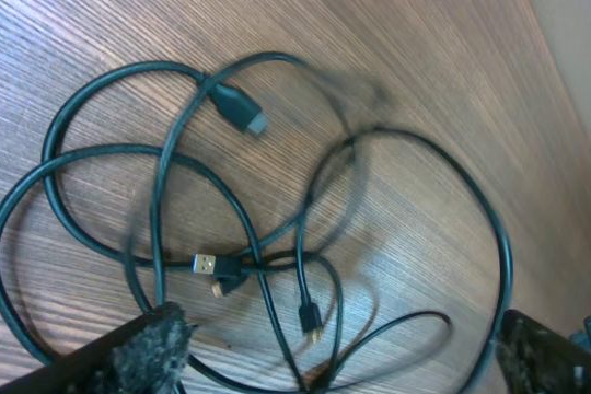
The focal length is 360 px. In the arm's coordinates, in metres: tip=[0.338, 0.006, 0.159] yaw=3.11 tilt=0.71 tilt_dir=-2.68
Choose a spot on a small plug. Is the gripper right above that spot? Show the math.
Small plug: pixel (310, 316)
Going straight down, the gripper lands at: (183, 217)
Offset right in the picture ~ 0.098 m
Offset up in the picture ~ -0.099 m
Picture right, in the arm's axes = (cos(yaw), sin(yaw)) = (cos(3.11), sin(3.11)) = (-1.000, 0.032)
Picture up, in the arm's axes = (-sin(yaw), cos(yaw)) = (-0.032, -1.000)
Move = offset right * picture right + offset up * picture up = 0.098 * (-1.000, 0.032) + (-0.099) * (-0.032, -1.000) = (-0.095, 0.102) m
New position = tip + move = (0.338, 0.006) + (-0.095, 0.102) = (0.243, 0.108) m
Distance to move = sqrt((-0.095)**2 + 0.102**2) = 0.139 m
Lined up (within 0.02 m)? 0.139 >= 0.02, so no
